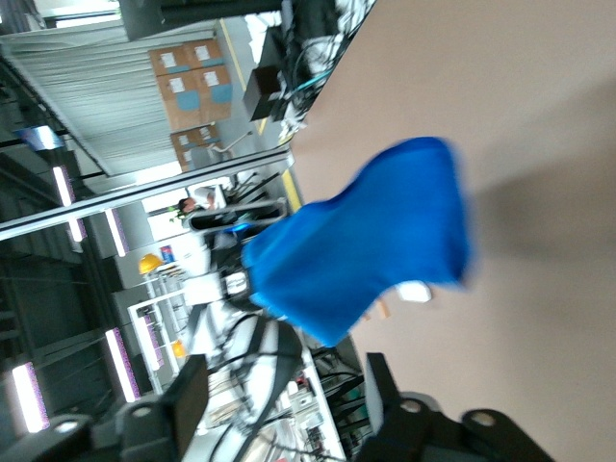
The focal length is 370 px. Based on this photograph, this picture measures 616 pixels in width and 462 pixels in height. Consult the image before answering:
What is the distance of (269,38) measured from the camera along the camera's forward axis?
1052 millimetres

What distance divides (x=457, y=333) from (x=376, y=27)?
1.905 feet

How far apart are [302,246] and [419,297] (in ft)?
1.810

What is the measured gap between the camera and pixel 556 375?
1.669 ft

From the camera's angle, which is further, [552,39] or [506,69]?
[506,69]

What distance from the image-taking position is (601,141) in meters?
0.372

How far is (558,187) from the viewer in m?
0.428

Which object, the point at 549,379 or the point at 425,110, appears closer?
the point at 549,379

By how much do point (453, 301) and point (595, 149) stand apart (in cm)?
37.5

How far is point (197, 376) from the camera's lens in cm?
14.3

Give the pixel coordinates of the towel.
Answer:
(366,242)

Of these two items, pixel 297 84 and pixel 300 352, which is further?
pixel 297 84

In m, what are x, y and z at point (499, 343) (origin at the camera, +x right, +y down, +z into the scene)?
(0.306, 0.180, 0.600)

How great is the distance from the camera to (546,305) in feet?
1.617

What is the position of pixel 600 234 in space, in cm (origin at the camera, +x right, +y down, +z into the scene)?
(31.4, 0.2, 40.0)

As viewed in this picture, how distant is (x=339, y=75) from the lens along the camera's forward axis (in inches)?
33.11

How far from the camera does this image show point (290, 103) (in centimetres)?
108.8

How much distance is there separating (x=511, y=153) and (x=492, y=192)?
66mm
